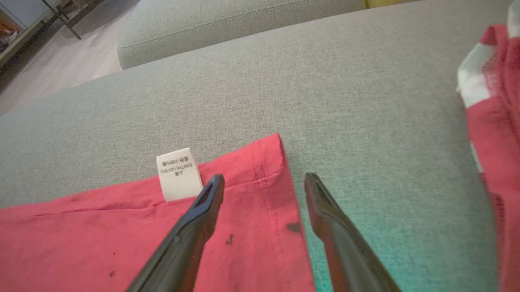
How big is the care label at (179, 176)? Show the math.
Physical size: about 3.5 cm
Edges: (173, 151), (185, 197)
Size in the image = sqrt((185 - 173)^2 + (197 - 151)^2) = 48 px
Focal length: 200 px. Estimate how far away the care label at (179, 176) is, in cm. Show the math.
Distance = focal length * physical size / size in the image = 200 * 3.5 / 48 = 14.6 cm
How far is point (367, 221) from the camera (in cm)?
11.3
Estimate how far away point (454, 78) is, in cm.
14.6
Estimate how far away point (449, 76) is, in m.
0.148
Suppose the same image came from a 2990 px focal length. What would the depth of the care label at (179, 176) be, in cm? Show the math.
Distance = focal length * physical size / size in the image = 2990 * 3.5 / 48 = 218.0 cm
